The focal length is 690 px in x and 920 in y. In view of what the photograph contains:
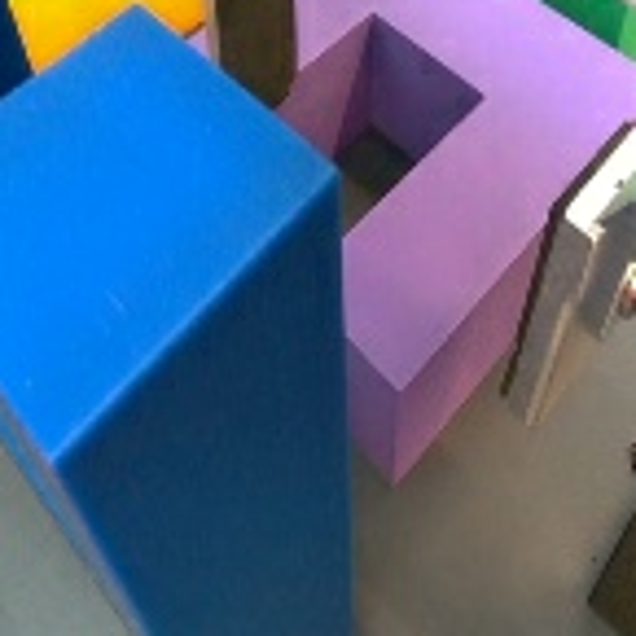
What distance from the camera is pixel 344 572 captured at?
0.110 meters

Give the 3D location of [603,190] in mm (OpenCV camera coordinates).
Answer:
(47, -16, 112)

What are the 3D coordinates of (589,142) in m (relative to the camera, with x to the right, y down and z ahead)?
(0.065, -0.032, 0.164)

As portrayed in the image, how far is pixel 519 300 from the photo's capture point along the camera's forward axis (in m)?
0.164

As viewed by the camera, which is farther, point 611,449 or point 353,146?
point 353,146

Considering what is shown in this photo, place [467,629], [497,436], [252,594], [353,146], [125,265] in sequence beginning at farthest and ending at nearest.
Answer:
[353,146] → [497,436] → [467,629] → [252,594] → [125,265]

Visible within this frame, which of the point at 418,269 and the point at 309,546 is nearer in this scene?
the point at 309,546

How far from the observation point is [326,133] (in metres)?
0.198

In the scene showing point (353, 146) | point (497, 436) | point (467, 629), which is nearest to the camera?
point (467, 629)

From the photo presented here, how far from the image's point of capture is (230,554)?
76mm

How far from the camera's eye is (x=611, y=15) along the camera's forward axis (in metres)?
0.201

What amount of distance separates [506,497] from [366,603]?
37mm

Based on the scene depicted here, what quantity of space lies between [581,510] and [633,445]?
0.020 meters

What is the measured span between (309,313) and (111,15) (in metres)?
0.180

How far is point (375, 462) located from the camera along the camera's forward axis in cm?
15.9

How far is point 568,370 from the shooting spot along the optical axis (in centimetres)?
13.3

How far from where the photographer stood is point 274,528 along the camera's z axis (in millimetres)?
82

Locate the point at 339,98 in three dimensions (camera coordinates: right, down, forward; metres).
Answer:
(0.006, -0.046, 0.197)

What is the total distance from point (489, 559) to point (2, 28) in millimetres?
119

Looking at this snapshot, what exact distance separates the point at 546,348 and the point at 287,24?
0.238 ft

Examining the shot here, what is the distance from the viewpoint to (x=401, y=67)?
193 millimetres

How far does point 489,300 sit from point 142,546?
0.103 m
